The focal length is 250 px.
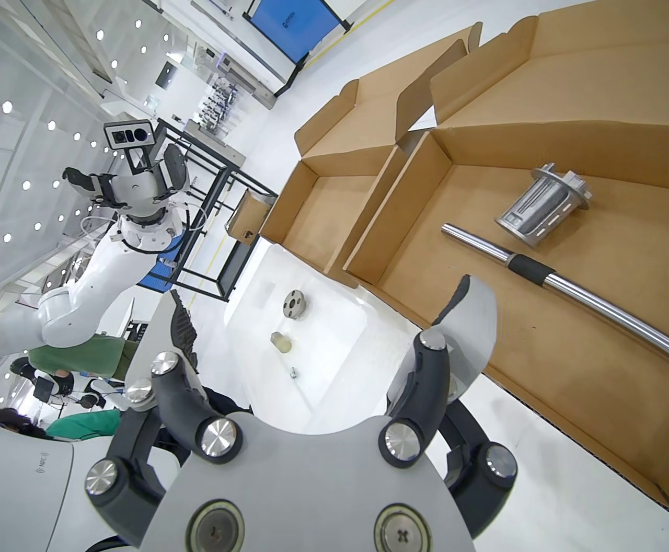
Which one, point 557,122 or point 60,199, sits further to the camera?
point 60,199

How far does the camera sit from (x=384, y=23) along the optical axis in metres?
2.299

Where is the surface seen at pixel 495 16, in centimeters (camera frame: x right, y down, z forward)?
(99.5, -139.5, 123.0)

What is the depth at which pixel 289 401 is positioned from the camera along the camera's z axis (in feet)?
1.351

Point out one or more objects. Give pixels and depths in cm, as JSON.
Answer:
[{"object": "tiny nut", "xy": [293, 372], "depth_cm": 42.8}, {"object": "rod", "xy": [527, 266], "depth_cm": 21.2}]

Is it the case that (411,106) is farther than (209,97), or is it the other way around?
(209,97)

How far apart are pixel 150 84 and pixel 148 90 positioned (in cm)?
10.5

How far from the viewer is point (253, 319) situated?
0.500m

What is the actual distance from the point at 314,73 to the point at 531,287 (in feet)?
13.416

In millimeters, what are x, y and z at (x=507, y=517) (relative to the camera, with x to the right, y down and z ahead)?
(149, 197, 170)

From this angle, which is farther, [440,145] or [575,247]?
[440,145]

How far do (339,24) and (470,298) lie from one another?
4.342 m

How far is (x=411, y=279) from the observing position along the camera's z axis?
324 mm

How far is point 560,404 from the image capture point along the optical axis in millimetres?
174

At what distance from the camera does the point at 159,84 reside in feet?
13.686

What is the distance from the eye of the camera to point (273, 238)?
24.31 inches

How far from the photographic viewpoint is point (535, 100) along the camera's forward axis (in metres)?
0.222

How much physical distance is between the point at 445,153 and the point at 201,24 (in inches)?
183.99
